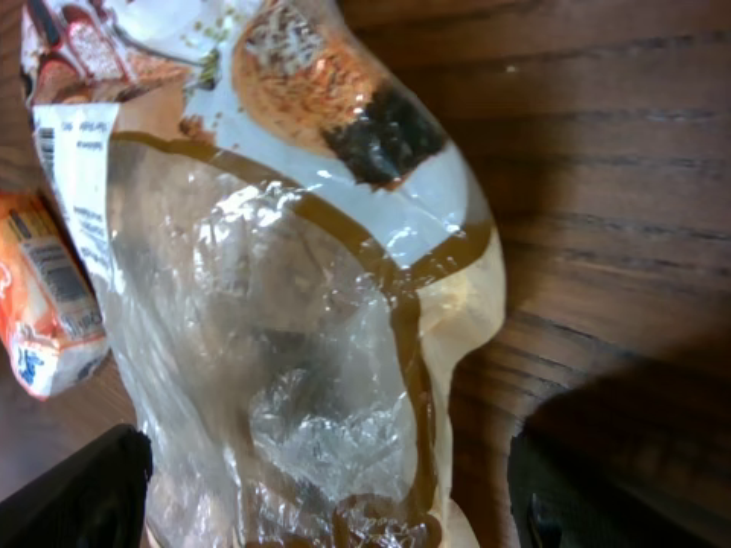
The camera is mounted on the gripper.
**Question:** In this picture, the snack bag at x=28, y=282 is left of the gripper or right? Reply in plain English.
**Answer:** Looks like left.

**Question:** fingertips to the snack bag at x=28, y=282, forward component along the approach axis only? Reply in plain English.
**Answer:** Looks like 9.5 centimeters.

